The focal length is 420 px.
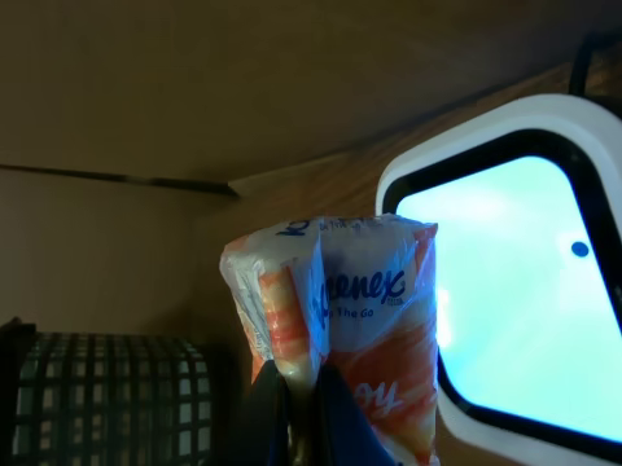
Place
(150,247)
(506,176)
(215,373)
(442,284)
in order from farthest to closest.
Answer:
(150,247) > (215,373) > (442,284) > (506,176)

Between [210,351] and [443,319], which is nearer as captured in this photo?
[443,319]

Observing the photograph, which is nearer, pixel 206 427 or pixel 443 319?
pixel 443 319

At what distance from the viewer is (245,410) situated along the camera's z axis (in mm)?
69

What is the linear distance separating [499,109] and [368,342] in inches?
2.67

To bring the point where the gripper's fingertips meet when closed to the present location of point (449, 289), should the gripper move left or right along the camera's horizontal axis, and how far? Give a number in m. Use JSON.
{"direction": "right", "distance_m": 0.047}

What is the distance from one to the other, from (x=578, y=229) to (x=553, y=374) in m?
0.041

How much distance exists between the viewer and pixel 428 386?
10.5 centimetres

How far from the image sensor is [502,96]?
22.6 cm

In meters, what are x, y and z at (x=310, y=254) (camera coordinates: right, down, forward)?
(0.000, 0.004, 0.085)

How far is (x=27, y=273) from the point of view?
0.749 metres

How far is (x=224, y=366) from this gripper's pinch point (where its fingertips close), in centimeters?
50.3

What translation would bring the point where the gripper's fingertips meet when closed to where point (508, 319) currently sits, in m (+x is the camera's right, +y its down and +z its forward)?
(0.059, -0.009, 0.029)

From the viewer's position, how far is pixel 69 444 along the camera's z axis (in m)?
0.428

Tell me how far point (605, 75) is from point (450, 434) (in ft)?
0.619

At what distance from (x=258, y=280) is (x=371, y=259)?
1.00 inches

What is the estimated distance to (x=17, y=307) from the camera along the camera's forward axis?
73.0 centimetres

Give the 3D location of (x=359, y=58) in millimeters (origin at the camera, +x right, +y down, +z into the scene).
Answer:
(24, -85, 205)

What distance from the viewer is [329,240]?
3.63 inches

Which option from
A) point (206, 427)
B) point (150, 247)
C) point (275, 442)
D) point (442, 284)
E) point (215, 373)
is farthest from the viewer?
point (150, 247)

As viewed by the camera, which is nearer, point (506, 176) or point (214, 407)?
point (506, 176)

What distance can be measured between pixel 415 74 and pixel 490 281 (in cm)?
13.3

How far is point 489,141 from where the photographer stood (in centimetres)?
11.0

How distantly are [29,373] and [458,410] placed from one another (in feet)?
1.521

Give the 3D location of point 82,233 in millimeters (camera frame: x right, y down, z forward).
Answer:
(-441, 1, 803)

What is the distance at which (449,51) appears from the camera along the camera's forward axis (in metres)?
0.192

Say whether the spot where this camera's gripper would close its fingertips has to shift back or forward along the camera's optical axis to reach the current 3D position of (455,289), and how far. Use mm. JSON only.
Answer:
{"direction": "forward", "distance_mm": 44}
